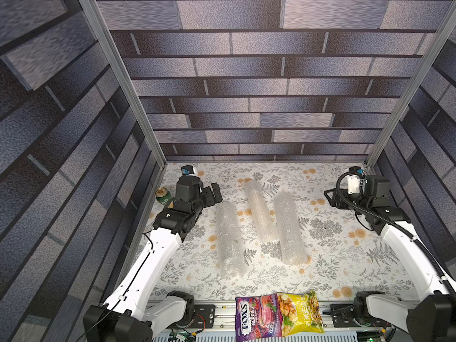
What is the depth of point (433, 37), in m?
0.789
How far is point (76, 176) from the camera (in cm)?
66.7
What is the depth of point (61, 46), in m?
0.612
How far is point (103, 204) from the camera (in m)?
0.787
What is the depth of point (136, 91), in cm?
95.1
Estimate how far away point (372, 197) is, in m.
0.611
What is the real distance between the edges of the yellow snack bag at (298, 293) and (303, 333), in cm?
11.9
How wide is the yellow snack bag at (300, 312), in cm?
13.8
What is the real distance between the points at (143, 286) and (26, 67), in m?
0.586
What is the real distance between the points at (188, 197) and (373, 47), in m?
0.878
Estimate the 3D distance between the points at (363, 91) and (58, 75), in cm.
109.3
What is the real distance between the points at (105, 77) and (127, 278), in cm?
75.1
